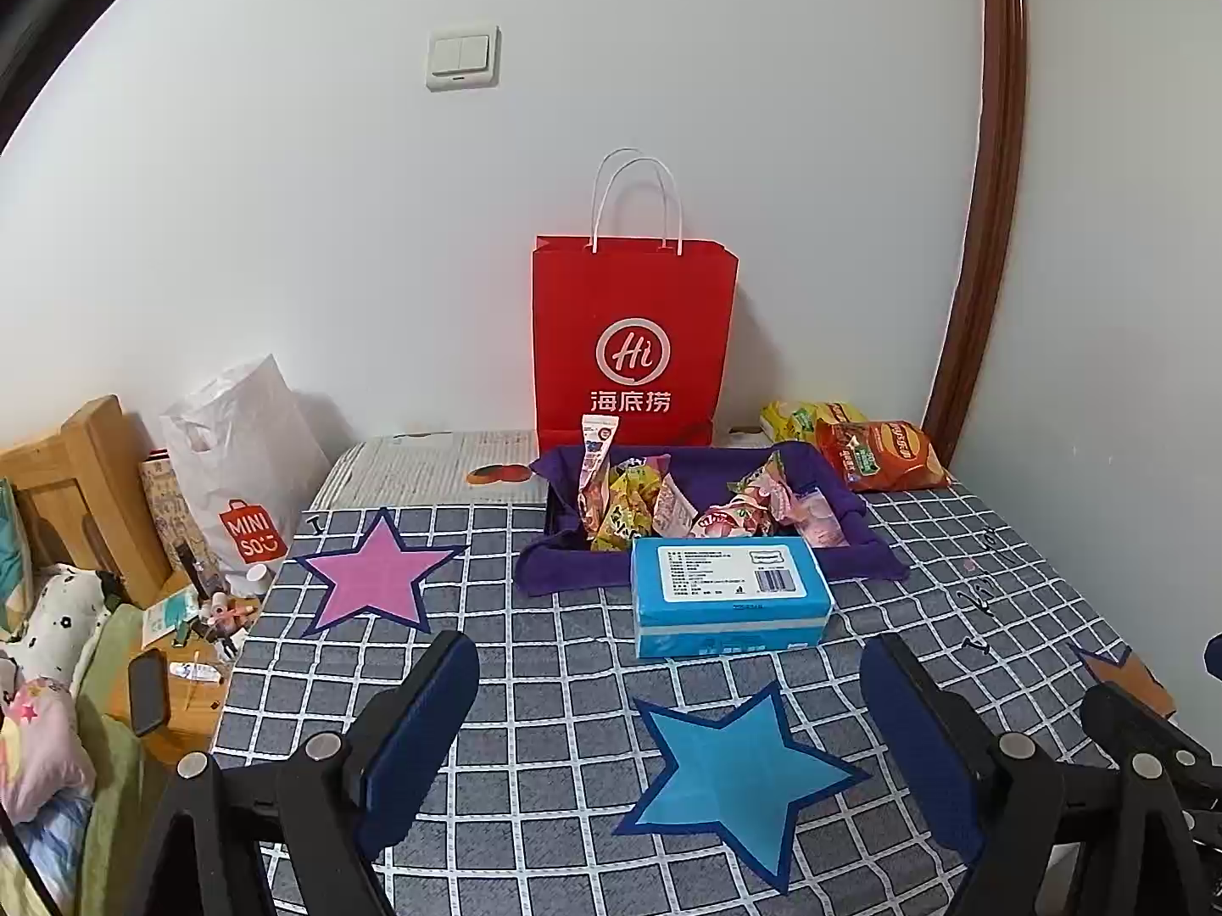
- If the image were cropped to keep only x < width / 2, would the orange chip bag located at column 873, row 455 be cut out?
= yes
- Which vertical rule-of-thirds line is the orange chip bag located at column 873, row 455 nearer to: left or right?
= right
